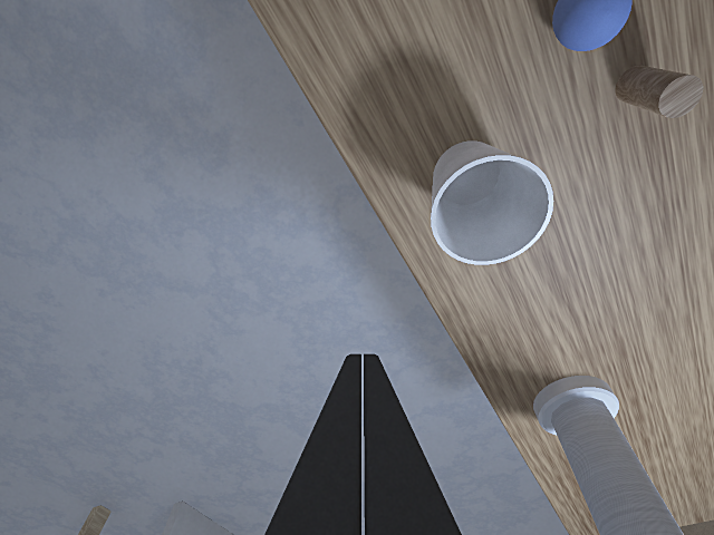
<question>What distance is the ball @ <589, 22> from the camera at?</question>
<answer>Around 23.5cm</answer>
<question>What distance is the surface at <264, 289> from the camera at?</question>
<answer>Around 125.5cm</answer>
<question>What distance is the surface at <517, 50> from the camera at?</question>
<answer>Around 27.9cm</answer>
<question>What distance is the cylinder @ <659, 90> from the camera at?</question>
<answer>Around 24.6cm</answer>
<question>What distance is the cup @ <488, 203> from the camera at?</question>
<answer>Around 32.8cm</answer>
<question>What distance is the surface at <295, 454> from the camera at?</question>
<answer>Around 174.2cm</answer>
